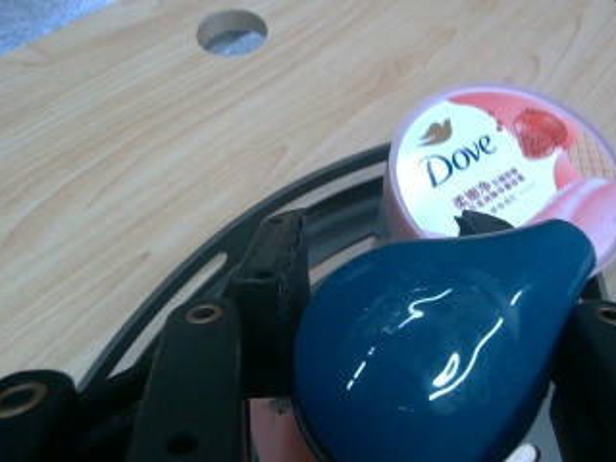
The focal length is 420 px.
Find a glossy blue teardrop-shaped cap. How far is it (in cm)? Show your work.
Pixel: (430, 324)
Opposite edges: (295, 347), (555, 339)
Apparent size = √((555 − 295)² + (347 − 339)²) = 260 px
Real size ≈ 4.7 cm
Depth = focal length × real size / apparent size = 420 × 4.7 / 260 = 7.6 cm
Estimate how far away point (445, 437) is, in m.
0.067
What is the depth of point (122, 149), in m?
0.247
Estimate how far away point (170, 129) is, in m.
0.255
